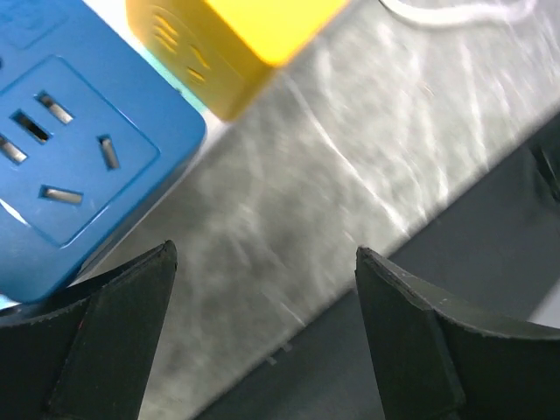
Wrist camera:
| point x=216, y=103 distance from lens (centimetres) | 13.7 |
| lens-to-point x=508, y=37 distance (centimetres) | 27.7 |
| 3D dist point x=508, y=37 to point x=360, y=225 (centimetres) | 21.5 |
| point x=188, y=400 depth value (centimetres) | 16.6 |
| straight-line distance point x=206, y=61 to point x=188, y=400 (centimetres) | 15.3 |
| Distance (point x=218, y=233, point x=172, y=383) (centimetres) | 7.6 |
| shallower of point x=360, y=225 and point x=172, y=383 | point x=172, y=383 |
